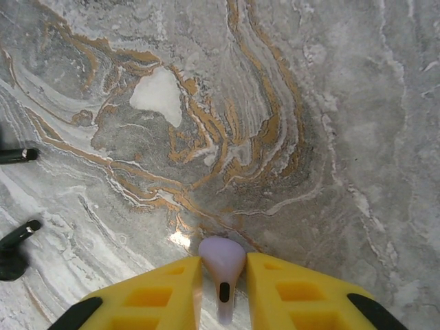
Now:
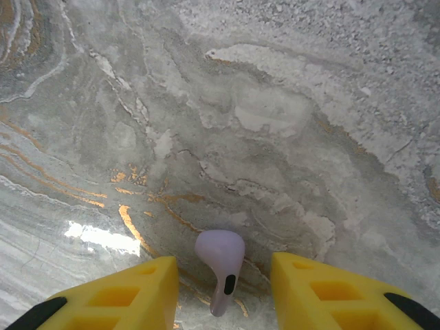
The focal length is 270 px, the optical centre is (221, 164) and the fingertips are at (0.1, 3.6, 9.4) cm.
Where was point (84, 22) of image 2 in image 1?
[351, 157]
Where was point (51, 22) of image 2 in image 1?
[315, 151]
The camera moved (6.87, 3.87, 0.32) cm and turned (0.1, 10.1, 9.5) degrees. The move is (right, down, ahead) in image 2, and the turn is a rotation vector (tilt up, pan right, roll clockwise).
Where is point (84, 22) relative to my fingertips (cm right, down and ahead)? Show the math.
Same point in image 1: (351, 157)
Lens distortion: small
Without the rotation = (351, 157) rotated by (-0.1, -10.1, -9.5) degrees = (294, 142)
Parallax in x = 294 - 84 = 210 px
Pixels from centre = 294 - 221 = 73 px
Depth = (focal length * move right - pixels from centre * move ahead) / parallax = (270 * 6.87 - 73 * 0.32) / 210 = (1854.9 - 23.36) / 210 = 1831.54 / 210 = 8.7 cm
Right of the camera = (x - centre x) * depth / focal length = (84 - 221) * 8.7 / 270 = -4.4 cm
Down from the camera = (y - centre y) * depth / focal length = (22 - 164) * 8.7 / 270 = -4.6 cm
Offset = (right, down, depth) - fingertips = (-4.4, -4.6, 8.7) - (0.1, 3.6, 9.4) = (-4.5, -8.2, -0.7) cm
Between the fingers? no
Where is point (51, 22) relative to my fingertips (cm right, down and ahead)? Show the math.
Same point in image 1: (315, 151)
Lens distortion: small
Without the rotation = (315, 151) rotated by (-0.1, -10.1, -9.5) degrees = (261, 141)
Parallax in x = 261 - 51 = 210 px
Pixels from centre = 261 - 221 = 40 px
Depth = (focal length * move right - pixels from centre * move ahead) / parallax = (270 * 6.87 - 40 * 0.32) / 210 = (1854.9 - 12.8) / 210 = 1842.1 / 210 = 8.8 cm
Right of the camera = (x - centre x) * depth / focal length = (51 - 221) * 8.8 / 270 = -5.5 cm
Down from the camera = (y - centre y) * depth / focal length = (22 - 164) * 8.8 / 270 = -4.6 cm
Offset = (right, down, depth) - fingertips = (-5.5, -4.6, 8.8) - (0.1, 3.6, 9.4) = (-5.6, -8.2, -0.6) cm
Between the fingers? no
